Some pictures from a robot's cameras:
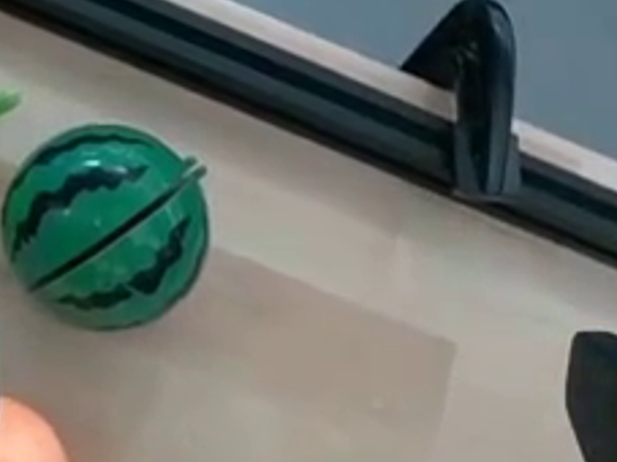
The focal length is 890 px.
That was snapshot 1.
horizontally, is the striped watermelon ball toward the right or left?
left
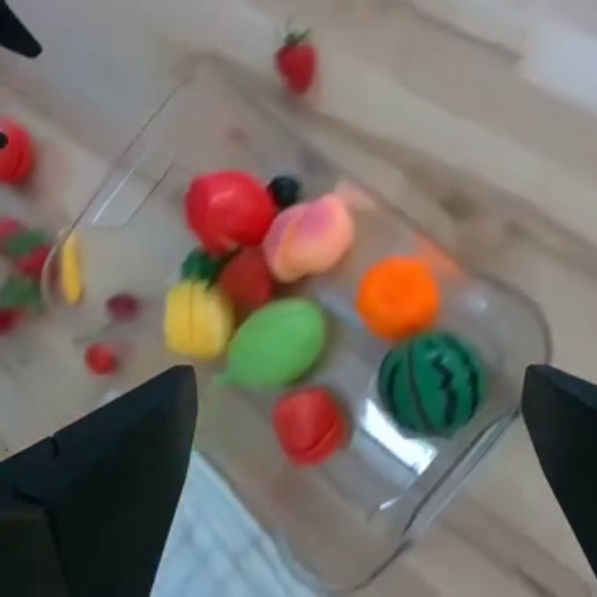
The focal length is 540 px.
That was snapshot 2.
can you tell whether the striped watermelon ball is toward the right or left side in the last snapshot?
right
